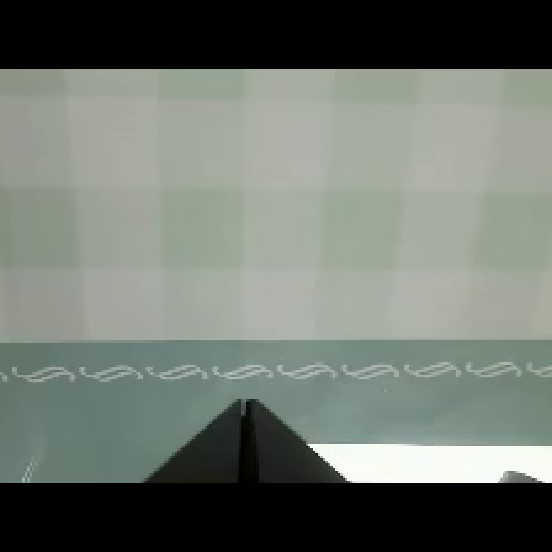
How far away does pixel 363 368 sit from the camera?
1.138 ft

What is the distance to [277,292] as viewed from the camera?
322 millimetres

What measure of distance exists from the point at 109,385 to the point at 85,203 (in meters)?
0.110

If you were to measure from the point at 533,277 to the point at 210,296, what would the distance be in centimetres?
18.9

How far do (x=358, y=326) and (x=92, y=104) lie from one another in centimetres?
19.0

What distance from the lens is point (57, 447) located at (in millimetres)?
348

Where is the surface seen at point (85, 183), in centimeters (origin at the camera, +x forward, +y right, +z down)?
(29.1, -8.0, -6.4)

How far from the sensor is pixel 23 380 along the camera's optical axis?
1.090 ft

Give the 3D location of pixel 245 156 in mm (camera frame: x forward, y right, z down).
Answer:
(292, 3, -78)

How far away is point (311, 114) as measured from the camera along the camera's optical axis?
0.945 feet

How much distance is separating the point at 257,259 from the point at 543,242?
0.164 m

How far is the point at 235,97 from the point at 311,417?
0.195 metres

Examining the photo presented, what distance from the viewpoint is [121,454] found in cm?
35.3

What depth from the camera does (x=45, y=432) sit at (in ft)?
1.130

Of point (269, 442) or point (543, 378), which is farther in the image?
point (543, 378)

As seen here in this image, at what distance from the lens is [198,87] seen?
278mm

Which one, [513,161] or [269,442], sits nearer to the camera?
[269,442]

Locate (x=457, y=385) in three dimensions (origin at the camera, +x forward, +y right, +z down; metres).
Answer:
(0.356, 0.137, 0.050)

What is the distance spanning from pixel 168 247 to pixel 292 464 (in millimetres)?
190

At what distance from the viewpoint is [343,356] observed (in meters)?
0.343
